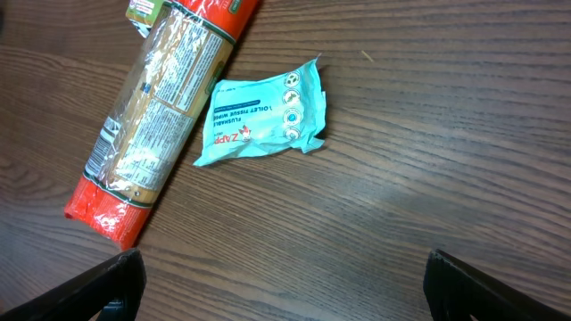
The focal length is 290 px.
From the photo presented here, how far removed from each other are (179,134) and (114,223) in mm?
108

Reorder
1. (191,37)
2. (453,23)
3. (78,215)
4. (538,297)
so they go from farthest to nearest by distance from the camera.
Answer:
(78,215)
(191,37)
(453,23)
(538,297)

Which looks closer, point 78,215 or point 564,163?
point 564,163

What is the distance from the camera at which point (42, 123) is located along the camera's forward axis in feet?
1.284

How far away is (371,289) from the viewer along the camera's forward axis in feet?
0.722

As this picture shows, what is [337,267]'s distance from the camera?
23.1 centimetres

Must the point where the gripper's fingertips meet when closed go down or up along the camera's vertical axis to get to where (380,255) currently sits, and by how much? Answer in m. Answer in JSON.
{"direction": "down", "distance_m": 0.039}

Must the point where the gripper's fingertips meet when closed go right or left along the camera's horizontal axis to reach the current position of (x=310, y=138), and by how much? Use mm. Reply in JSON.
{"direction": "right", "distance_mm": 21}

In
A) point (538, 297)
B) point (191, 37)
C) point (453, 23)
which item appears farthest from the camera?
point (191, 37)

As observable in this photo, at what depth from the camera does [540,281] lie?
0.185m

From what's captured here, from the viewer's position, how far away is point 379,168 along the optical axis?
0.228m

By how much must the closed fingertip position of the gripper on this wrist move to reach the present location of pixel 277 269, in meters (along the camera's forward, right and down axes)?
(0.154, -0.005, 0.061)

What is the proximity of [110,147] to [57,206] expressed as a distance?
0.167m

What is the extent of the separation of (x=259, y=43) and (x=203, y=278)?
0.763 ft

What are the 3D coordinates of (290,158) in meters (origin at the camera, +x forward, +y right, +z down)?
(0.256, 0.007, -0.001)

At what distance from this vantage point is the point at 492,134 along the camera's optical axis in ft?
0.665

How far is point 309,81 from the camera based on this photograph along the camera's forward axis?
226mm

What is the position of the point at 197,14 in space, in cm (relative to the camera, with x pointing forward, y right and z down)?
(25.3, -7.5, -12.7)

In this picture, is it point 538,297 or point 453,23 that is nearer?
point 538,297

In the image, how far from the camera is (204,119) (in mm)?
294

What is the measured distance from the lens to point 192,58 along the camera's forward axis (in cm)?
25.8

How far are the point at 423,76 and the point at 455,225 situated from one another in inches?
4.49

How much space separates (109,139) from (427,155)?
0.280 meters

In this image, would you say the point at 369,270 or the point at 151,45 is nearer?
the point at 369,270

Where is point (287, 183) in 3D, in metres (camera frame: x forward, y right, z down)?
(0.254, 0.004, 0.021)

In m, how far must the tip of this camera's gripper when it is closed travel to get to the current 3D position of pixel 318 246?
0.151

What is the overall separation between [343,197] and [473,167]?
9.5 cm
